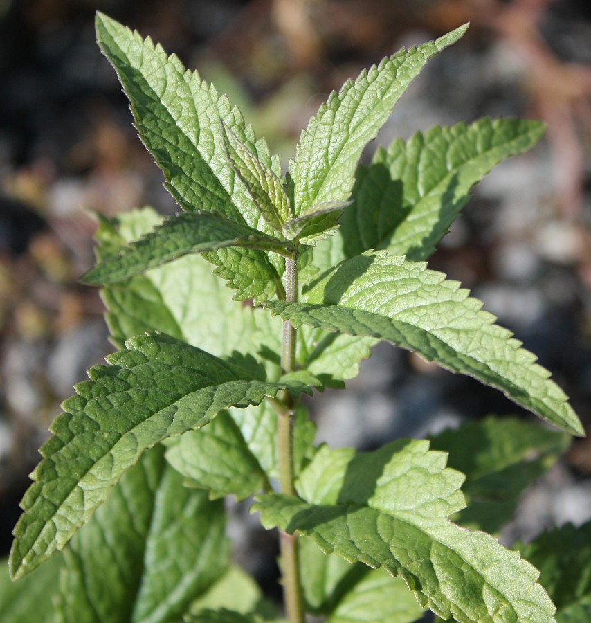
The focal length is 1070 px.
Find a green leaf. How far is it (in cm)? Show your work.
Location: (429, 326)
Edge pixels: (318, 279), (581, 426)
Size in the image = √((581 − 318)² + (426 − 279)²) = 301 px
True size ≈ 5.6 cm
Depth = focal length × true size ÷ size in the image = 1070 × 5.6 ÷ 301 = 19.9 cm
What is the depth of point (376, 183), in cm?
25.4
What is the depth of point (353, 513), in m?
0.226
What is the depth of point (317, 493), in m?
0.244
